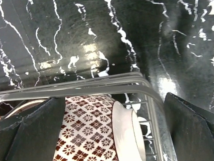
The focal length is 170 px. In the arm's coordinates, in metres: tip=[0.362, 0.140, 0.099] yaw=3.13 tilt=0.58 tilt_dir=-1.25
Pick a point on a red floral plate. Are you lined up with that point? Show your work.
Red floral plate: at (82, 138)
Going straight down, the gripper lands at: (127, 66)
Gap right in the image ≈ -0.017 m
Gap up in the image ≈ -0.022 m
Image right, in the arm's axes = (cos(yaw), sin(yaw)) = (cos(3.13), sin(3.13)) = (-1.000, 0.012)
Image up, in the arm's axes = (-sin(yaw), cos(yaw)) = (-0.012, -1.000)
Move = gap right × image right + gap up × image up = -0.017 × (-1.000, 0.012) + (-0.022) × (-0.012, -1.000) = (0.017, 0.022) m
New position = tip + move = (0.362, 0.140) + (0.017, 0.022) = (0.379, 0.162) m
Distance to move = √(0.017² + 0.022²) = 0.028 m
Lined up (within 0.02 m)? 0.028 ≥ 0.02, so no
